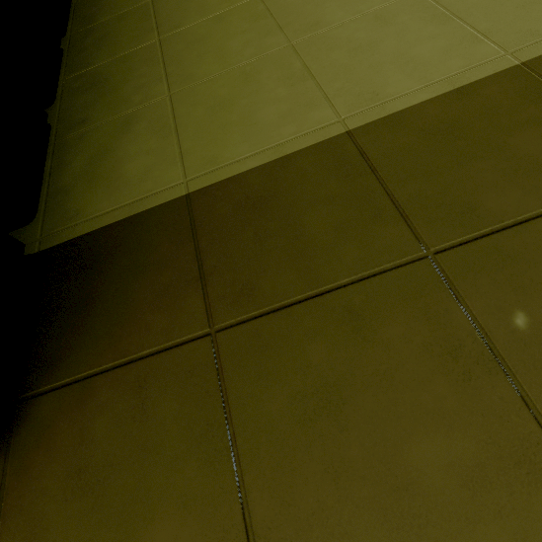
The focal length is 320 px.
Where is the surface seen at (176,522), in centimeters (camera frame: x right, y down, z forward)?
(-17, 44, 55)

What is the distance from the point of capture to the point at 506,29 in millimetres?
953

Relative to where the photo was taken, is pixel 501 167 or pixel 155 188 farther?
pixel 155 188

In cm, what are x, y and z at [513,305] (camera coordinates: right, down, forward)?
(45, 6, 59)

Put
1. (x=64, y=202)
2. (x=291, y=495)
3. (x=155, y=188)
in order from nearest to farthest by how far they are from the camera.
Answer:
(x=291, y=495) → (x=155, y=188) → (x=64, y=202)

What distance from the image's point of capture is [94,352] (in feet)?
2.47

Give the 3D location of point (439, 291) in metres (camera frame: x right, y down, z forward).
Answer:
(0.34, 0.04, 0.63)

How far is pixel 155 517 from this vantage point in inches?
22.2

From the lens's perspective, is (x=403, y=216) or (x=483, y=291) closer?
(x=483, y=291)

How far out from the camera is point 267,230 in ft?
2.64

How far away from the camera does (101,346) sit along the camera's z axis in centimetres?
76

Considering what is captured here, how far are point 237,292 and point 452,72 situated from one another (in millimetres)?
890

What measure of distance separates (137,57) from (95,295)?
121 centimetres

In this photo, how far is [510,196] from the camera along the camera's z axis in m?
0.70

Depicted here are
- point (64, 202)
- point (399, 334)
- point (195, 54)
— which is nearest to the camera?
point (399, 334)

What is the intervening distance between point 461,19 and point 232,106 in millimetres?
791

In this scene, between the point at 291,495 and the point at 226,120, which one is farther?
the point at 226,120

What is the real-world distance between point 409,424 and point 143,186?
0.95 meters

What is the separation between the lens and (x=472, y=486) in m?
0.49

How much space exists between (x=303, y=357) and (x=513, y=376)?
14.2 inches

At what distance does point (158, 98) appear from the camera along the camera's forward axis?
1227 mm

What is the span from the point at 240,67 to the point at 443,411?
1270 millimetres

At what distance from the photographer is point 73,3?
201cm
